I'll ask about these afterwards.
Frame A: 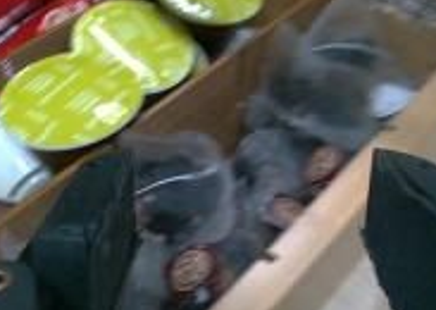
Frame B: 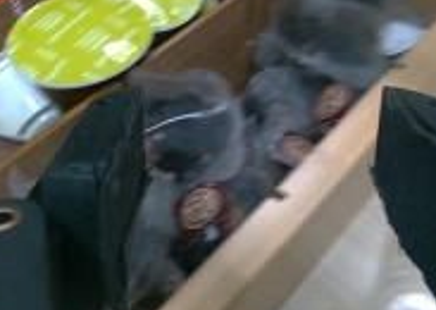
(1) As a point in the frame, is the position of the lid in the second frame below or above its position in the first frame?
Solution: Above.
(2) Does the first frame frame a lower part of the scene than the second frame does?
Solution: No.
